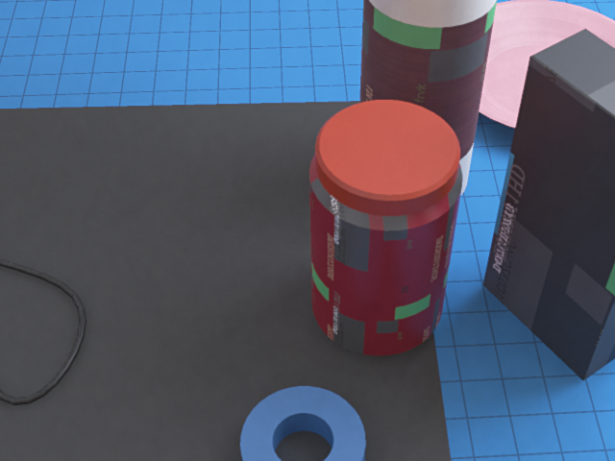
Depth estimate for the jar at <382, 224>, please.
The camera is 0.452 m from the jar at <382, 224>.
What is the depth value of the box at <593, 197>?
The box at <593, 197> sits about 0.447 m away.
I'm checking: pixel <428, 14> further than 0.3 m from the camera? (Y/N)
Y
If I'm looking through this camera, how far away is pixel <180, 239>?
That's 0.603 m.
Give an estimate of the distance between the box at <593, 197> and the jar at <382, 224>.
Close to 0.103 m.
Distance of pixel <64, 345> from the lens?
Around 0.550 m.
